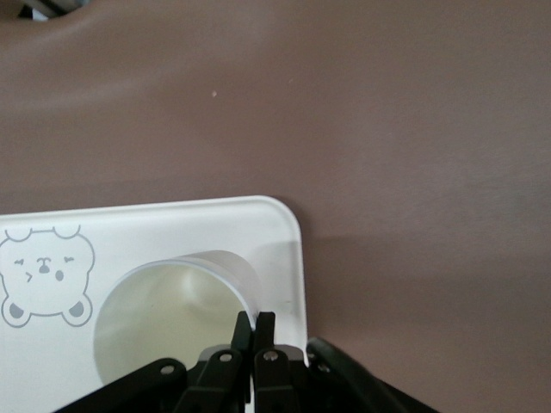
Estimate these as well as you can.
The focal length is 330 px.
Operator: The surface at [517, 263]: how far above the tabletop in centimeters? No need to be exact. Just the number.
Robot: 0
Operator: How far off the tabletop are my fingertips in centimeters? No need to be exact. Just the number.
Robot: 10
